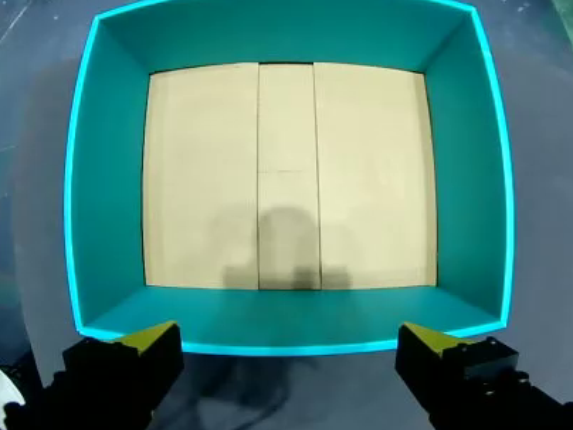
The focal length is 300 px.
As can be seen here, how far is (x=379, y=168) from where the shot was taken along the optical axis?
33.1 centimetres

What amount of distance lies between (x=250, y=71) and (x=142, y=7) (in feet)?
0.510

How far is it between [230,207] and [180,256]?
8.2 cm

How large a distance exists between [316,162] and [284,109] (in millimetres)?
72

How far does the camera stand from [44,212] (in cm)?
34.4

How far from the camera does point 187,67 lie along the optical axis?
1.087ft

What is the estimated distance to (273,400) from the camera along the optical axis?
13.30 inches

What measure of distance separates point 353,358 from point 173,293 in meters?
0.229

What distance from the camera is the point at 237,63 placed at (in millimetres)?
330

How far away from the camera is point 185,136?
1.096 ft

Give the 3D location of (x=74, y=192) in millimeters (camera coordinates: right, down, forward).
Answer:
(-180, -20, 208)

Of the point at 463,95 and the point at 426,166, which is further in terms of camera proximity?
the point at 426,166

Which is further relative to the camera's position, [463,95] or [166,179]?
[166,179]

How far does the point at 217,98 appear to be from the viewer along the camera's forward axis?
333mm

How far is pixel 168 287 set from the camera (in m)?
0.332

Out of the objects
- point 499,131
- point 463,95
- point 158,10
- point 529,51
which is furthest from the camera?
point 529,51

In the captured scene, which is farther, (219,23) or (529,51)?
(529,51)

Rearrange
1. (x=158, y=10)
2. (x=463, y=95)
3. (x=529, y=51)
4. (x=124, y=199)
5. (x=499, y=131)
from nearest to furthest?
1. (x=499, y=131)
2. (x=158, y=10)
3. (x=463, y=95)
4. (x=124, y=199)
5. (x=529, y=51)

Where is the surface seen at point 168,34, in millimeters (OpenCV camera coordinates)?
(-128, -191, 260)

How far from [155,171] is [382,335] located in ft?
0.987

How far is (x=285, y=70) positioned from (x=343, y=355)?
0.354m

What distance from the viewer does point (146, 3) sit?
206 mm

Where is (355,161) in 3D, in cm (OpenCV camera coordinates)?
(7.8, -6.1, 33.2)
